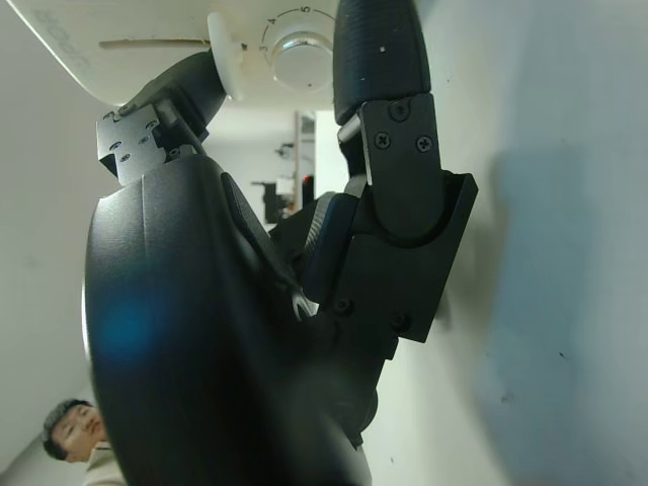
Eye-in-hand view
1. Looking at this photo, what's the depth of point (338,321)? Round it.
Roughly 8 centimetres from the viewpoint.
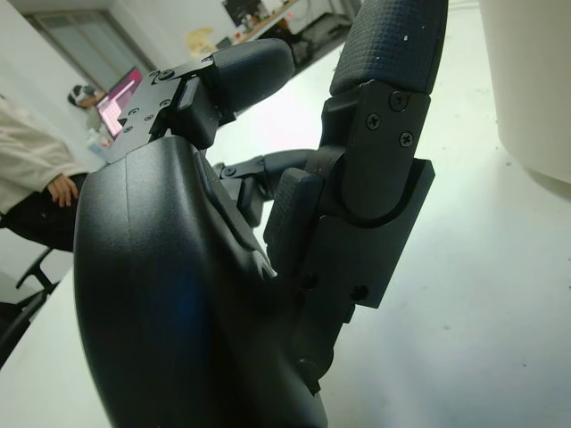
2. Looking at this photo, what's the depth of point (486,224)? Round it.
Roughly 13 centimetres from the viewpoint.
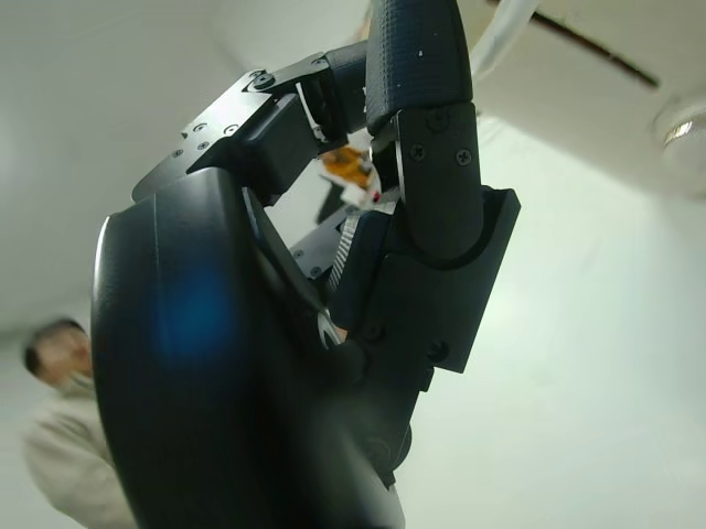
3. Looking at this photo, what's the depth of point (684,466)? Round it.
Roughly 11 centimetres from the viewpoint.
